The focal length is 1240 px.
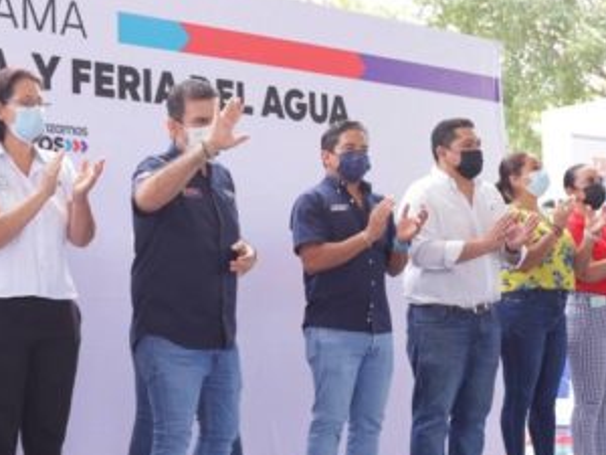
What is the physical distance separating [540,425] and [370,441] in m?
0.95

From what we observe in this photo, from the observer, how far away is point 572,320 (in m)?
5.48

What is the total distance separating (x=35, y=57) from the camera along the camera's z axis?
470cm

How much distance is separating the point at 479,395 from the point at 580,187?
3.80 ft

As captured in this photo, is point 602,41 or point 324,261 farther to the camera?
point 602,41

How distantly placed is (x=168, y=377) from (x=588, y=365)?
2313 millimetres

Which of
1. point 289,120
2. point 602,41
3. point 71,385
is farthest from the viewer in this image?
point 602,41

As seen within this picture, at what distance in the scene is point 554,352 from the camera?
521 cm

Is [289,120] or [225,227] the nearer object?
[225,227]

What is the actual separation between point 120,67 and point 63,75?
0.92ft

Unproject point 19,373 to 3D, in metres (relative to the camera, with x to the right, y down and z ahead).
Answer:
(-0.83, 0.43, 3.59)

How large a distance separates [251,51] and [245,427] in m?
1.65

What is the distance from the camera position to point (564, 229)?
5.14 meters

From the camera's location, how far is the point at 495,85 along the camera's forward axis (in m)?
6.58

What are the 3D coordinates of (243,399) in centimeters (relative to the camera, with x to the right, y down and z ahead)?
(-25, 73, 529)

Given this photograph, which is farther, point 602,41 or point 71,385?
point 602,41

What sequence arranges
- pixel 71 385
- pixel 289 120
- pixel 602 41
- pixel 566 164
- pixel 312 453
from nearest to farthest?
pixel 71 385 → pixel 312 453 → pixel 289 120 → pixel 566 164 → pixel 602 41

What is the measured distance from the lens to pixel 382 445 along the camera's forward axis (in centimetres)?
585

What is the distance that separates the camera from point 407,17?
751 inches

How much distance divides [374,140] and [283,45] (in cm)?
68

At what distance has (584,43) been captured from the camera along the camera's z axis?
16907 mm

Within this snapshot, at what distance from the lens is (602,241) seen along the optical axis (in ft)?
18.0

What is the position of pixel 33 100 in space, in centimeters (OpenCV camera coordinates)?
(-81, -39, 371)
